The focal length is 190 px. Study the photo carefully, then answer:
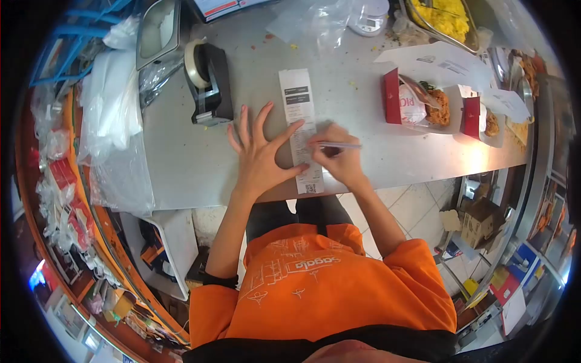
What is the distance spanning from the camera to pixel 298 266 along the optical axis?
0.28 metres

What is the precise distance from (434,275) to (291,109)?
0.40m

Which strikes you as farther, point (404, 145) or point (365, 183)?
point (404, 145)

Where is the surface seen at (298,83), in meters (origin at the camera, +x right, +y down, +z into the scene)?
(0.002, -0.186, 0.316)

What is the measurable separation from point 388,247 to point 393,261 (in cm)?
4.6

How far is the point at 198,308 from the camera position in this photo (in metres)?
0.25

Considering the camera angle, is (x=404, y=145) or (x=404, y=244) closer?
(x=404, y=244)

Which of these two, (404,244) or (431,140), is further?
(431,140)

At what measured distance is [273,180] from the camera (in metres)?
0.34

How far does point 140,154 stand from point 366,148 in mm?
534

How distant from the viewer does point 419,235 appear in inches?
54.38

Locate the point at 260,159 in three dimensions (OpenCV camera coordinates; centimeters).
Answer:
(-6.6, -4.2, 33.1)

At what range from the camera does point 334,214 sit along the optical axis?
0.55 metres

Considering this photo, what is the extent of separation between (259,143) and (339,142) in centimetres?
14.1

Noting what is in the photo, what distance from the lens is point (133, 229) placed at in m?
0.97

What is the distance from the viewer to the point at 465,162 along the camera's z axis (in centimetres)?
37.7

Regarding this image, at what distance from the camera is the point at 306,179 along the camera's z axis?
0.38m

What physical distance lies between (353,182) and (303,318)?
238 millimetres

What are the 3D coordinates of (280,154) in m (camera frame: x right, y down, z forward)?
(-0.033, -0.056, 0.369)

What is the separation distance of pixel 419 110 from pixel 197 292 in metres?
0.56

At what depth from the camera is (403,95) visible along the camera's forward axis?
28.5 centimetres
